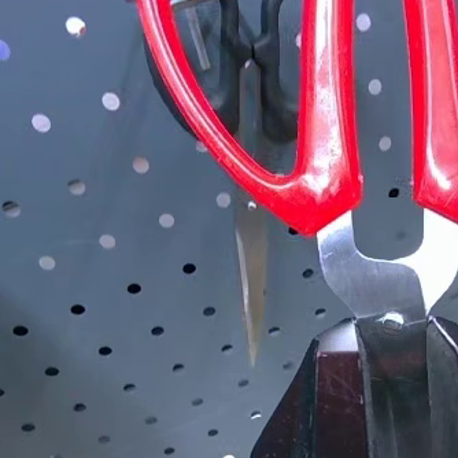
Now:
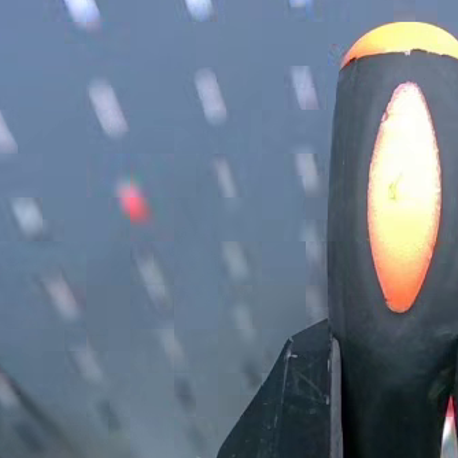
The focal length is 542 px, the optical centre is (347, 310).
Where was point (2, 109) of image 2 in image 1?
out of view
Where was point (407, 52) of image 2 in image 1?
out of view
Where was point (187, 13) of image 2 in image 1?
out of view
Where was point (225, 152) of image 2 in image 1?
out of view
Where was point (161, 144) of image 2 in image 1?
out of view
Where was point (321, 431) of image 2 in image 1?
on the gripper
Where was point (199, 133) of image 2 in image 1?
out of view
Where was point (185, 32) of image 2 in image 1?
out of view
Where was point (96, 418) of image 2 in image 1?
out of view
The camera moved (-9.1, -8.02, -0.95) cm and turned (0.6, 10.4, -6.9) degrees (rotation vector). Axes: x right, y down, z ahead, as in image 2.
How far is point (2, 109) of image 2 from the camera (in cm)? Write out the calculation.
Match in image 1: out of view, so can't triangulate
Depth: about 11.6 cm
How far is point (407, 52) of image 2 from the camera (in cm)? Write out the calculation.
Match in image 1: out of view, so can't triangulate
Depth: about 8.1 cm
